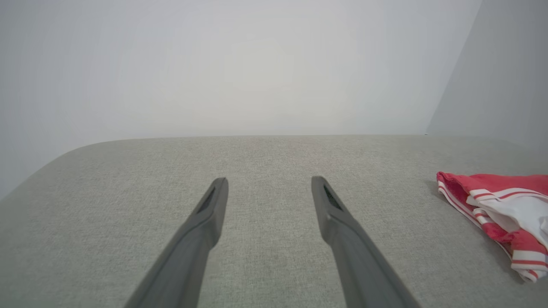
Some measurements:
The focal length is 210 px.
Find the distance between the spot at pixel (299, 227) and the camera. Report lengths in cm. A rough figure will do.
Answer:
23 centimeters.
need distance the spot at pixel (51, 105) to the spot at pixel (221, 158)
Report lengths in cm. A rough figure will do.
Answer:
52 centimeters.
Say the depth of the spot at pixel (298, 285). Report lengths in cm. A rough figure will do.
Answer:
18 centimeters.
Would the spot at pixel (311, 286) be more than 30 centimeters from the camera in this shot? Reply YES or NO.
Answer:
NO.
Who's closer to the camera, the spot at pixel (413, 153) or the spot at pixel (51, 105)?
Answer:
The spot at pixel (413, 153).
